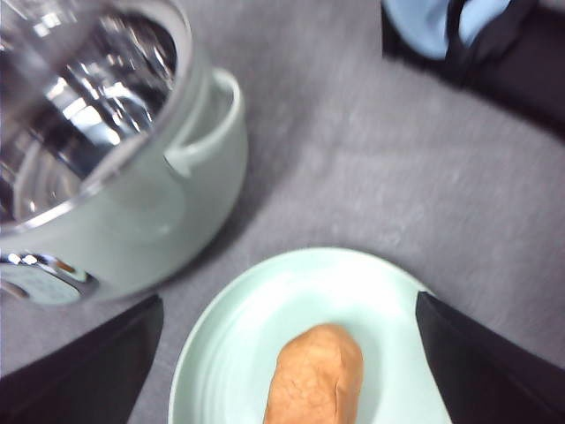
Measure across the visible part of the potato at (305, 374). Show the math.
True size ≈ 5.4 cm
Edge pixels: (274, 374), (362, 374)
Size in pixels = 362 − 274 = 88 px
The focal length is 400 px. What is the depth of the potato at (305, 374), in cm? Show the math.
Distance from the camera = focal length × true size ÷ size in pixels = 400 × 5.4 ÷ 88 = 24.5 cm
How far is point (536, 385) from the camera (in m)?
0.075
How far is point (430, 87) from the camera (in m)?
0.384
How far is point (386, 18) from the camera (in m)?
0.373
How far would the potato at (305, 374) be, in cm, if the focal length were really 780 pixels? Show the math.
Distance from the camera = focal length × true size ÷ size in pixels = 780 × 5.4 ÷ 88 = 47.9 cm
